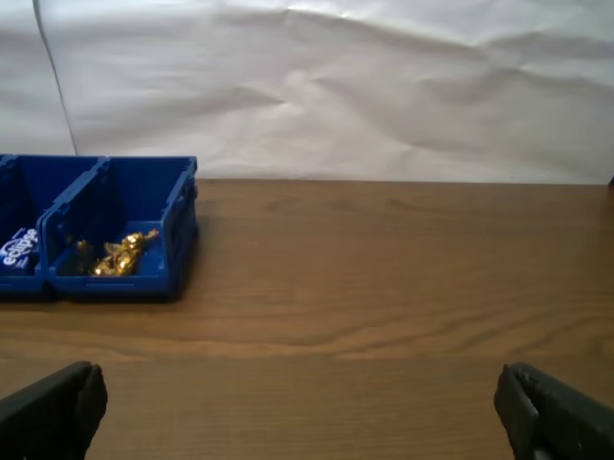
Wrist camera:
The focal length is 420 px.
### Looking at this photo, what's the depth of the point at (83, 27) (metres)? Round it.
Roughly 0.51m.

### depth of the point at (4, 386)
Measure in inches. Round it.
About 11in.

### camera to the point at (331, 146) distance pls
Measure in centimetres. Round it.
61cm or so.

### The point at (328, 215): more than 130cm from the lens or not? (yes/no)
no

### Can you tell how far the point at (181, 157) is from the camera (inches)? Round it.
Looks like 18in.

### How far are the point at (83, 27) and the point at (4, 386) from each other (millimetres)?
Somewhere around 420mm.

